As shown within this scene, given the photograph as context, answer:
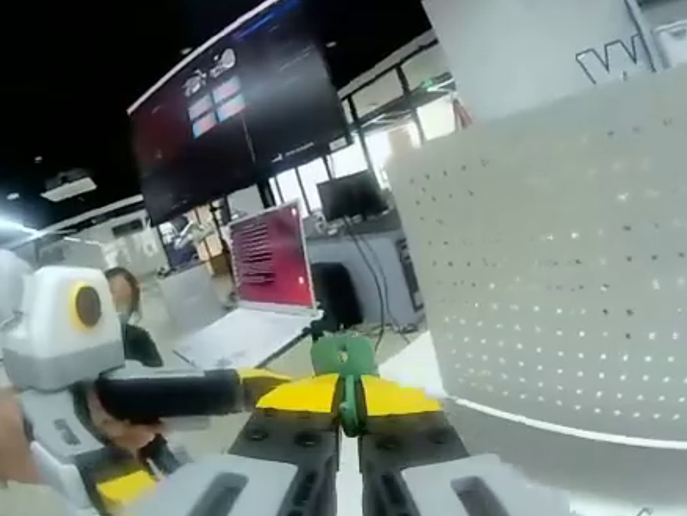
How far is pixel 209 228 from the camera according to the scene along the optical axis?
14.812 ft

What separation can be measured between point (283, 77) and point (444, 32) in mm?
2645

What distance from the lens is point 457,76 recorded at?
245.6 centimetres

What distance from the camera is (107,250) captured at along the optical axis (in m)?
4.63

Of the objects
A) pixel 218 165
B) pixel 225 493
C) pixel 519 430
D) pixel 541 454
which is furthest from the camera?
pixel 218 165

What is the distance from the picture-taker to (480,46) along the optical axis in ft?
7.18

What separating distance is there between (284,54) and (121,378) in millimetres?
589

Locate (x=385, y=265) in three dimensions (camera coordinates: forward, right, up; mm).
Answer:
(2594, 326, -64)

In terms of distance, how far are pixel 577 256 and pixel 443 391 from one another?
1.103 feet

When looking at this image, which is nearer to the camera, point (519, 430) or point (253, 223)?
point (519, 430)

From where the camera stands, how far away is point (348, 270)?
2757mm

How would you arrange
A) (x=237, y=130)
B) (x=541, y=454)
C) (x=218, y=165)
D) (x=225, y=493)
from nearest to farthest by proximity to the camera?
1. (x=225, y=493)
2. (x=541, y=454)
3. (x=237, y=130)
4. (x=218, y=165)

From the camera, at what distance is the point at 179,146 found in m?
0.69

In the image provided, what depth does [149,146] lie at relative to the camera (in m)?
0.73

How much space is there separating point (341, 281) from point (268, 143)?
7.043 ft

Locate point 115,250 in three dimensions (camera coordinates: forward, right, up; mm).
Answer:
(4697, -3882, 24)

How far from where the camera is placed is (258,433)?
70mm

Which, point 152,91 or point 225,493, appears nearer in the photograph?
point 225,493

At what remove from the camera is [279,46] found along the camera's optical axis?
52.8 cm

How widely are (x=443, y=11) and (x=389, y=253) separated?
7.250 feet

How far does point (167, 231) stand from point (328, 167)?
113.69 inches

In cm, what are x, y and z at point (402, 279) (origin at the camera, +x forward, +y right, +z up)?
(255.1, 45.5, -17.4)

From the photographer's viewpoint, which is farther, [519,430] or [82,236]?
[82,236]
